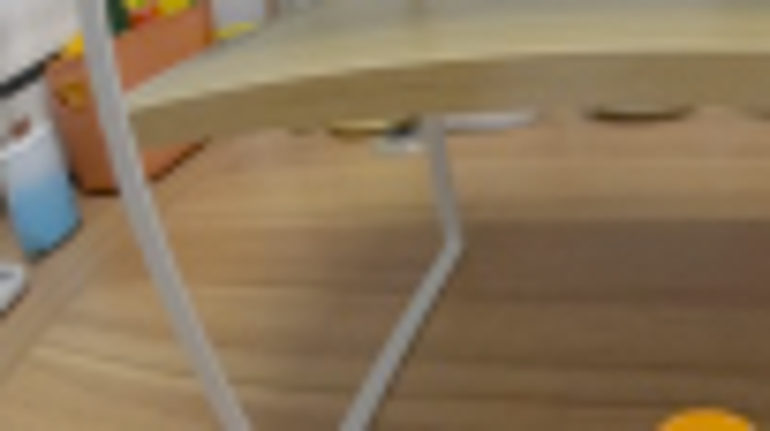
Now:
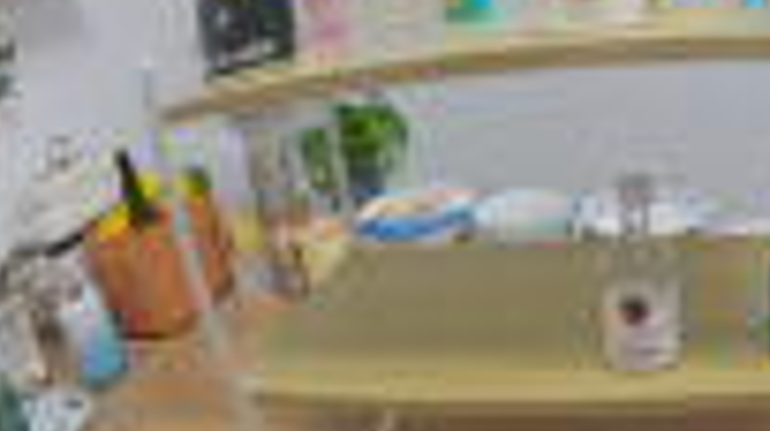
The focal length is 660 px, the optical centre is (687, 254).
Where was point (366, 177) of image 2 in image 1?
hidden
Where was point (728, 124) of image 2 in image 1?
out of view
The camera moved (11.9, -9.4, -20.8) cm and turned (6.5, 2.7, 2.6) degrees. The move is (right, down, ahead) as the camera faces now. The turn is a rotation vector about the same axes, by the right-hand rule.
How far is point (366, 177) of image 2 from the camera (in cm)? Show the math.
Same point in image 1: hidden, so can't triangulate
Estimated depth ≈ 142.8 cm
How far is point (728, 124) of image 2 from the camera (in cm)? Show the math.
Same point in image 1: out of view, so can't triangulate
Estimated depth ≈ 213.0 cm
